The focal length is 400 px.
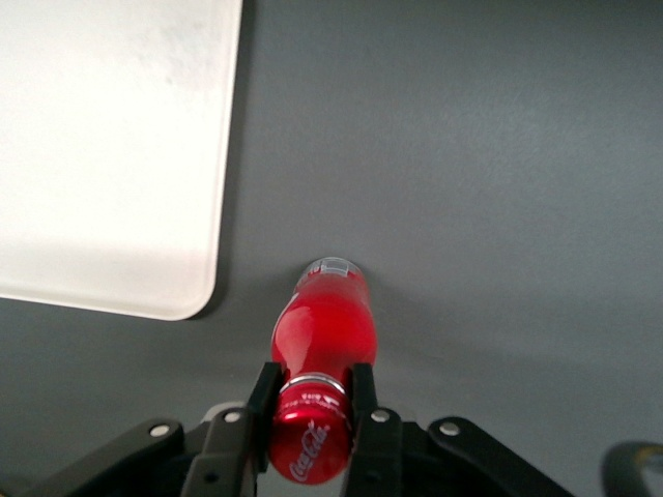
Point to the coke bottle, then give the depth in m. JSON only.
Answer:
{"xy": [320, 342], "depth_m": 0.156}

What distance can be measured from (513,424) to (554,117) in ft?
0.797

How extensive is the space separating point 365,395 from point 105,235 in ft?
0.870

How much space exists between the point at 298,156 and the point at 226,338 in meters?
0.152

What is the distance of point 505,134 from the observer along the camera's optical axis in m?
0.294

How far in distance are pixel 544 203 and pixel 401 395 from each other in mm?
186

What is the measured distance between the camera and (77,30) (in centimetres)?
28.5

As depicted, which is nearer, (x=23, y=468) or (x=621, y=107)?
(x=621, y=107)

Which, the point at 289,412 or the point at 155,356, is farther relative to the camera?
the point at 155,356

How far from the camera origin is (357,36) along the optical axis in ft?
0.936

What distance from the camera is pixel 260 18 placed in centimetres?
28.4

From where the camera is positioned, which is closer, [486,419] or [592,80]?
[592,80]

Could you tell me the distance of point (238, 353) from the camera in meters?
0.317

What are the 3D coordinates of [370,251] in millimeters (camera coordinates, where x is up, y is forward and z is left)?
(-2, 306, -26)

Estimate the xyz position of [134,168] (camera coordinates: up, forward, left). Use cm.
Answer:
(6.1, 29.7, 15.2)

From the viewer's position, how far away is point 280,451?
0.381 feet

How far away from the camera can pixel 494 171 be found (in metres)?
0.297

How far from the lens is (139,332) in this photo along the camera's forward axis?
315 mm
